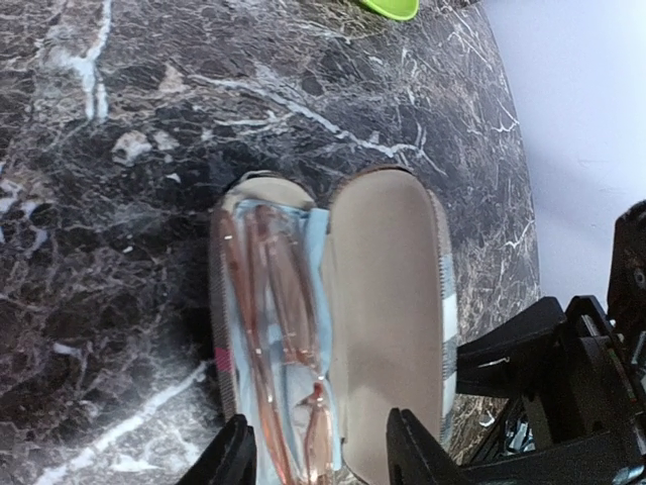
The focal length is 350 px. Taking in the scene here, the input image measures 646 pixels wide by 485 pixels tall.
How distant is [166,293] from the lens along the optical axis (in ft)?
0.424

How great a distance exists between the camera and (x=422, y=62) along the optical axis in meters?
0.284

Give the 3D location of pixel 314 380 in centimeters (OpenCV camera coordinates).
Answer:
(0.0, 5.7, 13.7)

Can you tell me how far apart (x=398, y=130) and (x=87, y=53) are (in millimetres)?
208

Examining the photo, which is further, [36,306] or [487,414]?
[487,414]

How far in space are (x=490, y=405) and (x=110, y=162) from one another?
442 mm

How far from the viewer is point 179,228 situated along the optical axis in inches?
5.31

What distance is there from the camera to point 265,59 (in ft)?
0.550

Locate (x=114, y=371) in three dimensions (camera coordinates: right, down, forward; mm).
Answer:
(-77, 49, 112)

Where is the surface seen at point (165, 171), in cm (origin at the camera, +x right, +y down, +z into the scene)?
(-6.1, -3.0, 13.1)

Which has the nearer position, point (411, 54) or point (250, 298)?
point (250, 298)

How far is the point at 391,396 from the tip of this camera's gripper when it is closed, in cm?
5.2

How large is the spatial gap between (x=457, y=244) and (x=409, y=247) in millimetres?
197

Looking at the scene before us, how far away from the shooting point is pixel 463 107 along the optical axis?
13.34 inches

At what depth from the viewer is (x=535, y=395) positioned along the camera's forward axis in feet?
0.502

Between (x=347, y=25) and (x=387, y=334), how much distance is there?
0.690 feet

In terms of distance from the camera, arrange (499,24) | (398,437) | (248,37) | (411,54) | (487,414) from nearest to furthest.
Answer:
(398,437), (248,37), (411,54), (487,414), (499,24)

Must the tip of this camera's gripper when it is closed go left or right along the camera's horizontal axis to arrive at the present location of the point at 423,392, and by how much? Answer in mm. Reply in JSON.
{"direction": "right", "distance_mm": 41}

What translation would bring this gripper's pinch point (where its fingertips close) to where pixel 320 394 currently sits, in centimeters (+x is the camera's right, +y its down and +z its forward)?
(0.0, 1.0, 4.6)

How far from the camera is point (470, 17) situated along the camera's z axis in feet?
1.388

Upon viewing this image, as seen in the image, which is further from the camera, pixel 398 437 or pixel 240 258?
pixel 240 258

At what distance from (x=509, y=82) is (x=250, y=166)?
0.621 metres

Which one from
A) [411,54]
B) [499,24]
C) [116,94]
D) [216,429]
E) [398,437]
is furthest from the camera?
[499,24]

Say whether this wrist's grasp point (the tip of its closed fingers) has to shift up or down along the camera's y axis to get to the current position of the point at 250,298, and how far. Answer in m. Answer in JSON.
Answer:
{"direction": "up", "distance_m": 0.034}

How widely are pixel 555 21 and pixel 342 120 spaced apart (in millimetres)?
634

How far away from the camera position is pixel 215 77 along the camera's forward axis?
148 millimetres

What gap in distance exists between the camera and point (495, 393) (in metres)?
0.163
